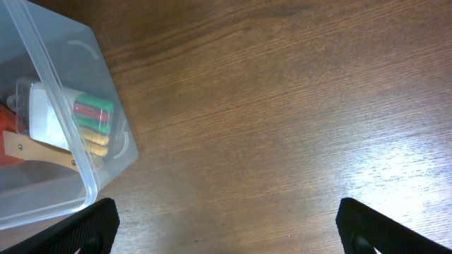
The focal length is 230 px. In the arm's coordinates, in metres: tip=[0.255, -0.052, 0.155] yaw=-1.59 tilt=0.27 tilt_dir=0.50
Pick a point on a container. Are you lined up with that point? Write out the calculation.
Container: at (75, 133)
Where the gripper would land: (245, 129)
Gap right in the image ≈ -0.129 m
Gap up in the image ≈ 0.013 m
Image right, in the arm's axes = (cos(yaw), sin(yaw)) = (cos(-1.59), sin(-1.59)) = (-0.019, -1.000)
Image up, in the arm's axes = (-sin(yaw), cos(yaw)) = (1.000, -0.019)
Move = gap right × image right + gap up × image up = -0.129 × (-0.019, -1.000) + 0.013 × (1.000, -0.019) = (0.015, 0.129) m
Goal = tip + move = (0.255, -0.052) + (0.015, 0.129) = (0.270, 0.077) m
Distance to move = √(0.015² + 0.129²) = 0.130 m
Lined up (within 0.02 m)? 0.130 ≥ 0.02, so no
